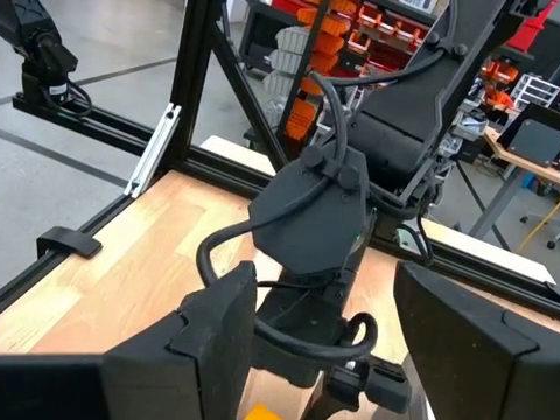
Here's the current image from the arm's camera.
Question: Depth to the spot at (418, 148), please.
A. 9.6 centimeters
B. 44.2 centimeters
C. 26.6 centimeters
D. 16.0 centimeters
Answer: C

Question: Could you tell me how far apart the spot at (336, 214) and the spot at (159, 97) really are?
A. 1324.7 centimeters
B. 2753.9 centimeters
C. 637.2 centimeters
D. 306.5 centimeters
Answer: D

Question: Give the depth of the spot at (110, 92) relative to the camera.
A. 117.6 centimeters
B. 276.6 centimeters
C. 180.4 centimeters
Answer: B

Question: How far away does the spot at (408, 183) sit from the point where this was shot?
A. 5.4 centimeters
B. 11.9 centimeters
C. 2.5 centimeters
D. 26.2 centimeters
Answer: D

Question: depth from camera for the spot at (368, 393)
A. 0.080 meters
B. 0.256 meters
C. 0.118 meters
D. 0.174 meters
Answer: B

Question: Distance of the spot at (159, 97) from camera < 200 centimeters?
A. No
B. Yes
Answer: A

